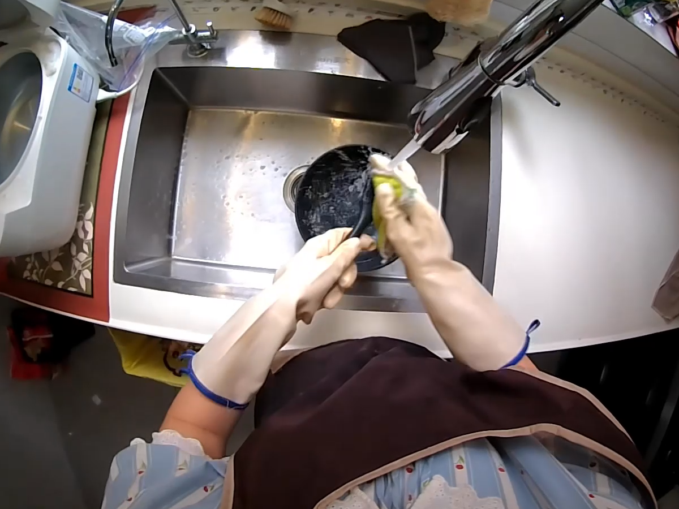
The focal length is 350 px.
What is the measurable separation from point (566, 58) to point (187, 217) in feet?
2.920

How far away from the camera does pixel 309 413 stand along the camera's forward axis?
286mm

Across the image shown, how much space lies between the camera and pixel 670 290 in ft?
1.960

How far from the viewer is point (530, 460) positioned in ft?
0.702

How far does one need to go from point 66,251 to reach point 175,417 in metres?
0.379

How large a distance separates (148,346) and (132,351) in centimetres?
4.5

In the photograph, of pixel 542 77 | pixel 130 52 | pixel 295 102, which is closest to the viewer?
pixel 130 52

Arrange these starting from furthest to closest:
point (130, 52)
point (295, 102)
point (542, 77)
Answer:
point (295, 102) > point (542, 77) > point (130, 52)

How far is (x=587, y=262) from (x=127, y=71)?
36.37 inches

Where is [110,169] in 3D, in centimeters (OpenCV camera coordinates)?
(-38.6, -13.5, 48.1)

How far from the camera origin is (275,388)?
0.417m

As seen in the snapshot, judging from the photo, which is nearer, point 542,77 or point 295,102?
point 542,77

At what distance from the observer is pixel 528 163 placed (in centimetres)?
56.3

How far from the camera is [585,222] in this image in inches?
23.17

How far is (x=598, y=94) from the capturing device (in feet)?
1.827

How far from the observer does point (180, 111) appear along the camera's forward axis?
2.195 ft

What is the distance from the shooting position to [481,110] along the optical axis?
0.229 m

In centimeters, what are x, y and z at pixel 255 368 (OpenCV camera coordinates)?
(-9.4, 12.9, 37.2)

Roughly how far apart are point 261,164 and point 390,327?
44.2cm

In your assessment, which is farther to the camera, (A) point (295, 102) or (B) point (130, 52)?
(A) point (295, 102)

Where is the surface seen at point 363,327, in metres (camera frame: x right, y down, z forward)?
(0.035, 0.107, 0.506)

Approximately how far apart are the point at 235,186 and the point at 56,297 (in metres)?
0.454
